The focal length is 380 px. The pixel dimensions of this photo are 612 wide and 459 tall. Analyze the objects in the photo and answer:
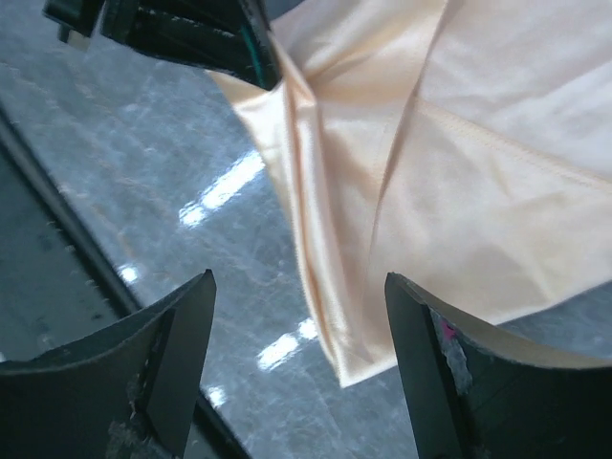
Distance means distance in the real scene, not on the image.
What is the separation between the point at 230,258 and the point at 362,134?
0.390ft

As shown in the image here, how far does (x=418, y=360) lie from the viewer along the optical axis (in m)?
0.108

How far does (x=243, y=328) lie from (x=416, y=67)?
19.9 cm

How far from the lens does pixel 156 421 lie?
9.0cm

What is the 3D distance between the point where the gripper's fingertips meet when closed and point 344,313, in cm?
7.7

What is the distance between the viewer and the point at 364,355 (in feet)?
0.757

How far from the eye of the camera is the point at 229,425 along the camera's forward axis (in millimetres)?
269

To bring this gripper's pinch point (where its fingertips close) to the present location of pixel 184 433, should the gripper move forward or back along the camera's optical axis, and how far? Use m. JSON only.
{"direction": "back", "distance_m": 0.039}

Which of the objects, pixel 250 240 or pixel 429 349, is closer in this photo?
pixel 429 349

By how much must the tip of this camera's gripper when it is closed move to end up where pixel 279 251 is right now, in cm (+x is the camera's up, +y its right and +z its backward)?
(0.7, -1.4, -9.8)

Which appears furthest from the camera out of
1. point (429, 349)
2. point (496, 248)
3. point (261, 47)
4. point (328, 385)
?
point (328, 385)

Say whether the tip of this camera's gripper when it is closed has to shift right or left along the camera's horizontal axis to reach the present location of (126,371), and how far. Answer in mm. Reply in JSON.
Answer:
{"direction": "left", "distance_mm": 34}

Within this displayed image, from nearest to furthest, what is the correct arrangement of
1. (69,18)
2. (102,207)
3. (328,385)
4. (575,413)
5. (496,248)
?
(575,413)
(69,18)
(496,248)
(328,385)
(102,207)

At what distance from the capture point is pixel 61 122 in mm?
273

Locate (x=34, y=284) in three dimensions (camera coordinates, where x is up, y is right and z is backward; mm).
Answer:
(-42, -212, -291)

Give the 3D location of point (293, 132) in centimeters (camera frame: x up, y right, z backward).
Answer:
(6.0, -0.7, -22.8)

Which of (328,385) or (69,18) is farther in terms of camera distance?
(328,385)

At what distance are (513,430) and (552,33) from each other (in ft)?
0.718

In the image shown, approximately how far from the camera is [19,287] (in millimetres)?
294

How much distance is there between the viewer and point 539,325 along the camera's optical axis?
8.54 inches

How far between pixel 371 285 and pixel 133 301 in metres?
0.176

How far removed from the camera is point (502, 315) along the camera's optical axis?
0.724ft

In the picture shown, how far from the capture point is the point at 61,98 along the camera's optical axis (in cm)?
27.1

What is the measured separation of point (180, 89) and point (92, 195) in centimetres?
10.3

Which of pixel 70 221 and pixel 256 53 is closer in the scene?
pixel 256 53

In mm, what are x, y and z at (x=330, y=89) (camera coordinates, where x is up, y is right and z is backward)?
(86, 16, -228)

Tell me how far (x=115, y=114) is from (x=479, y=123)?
0.788ft
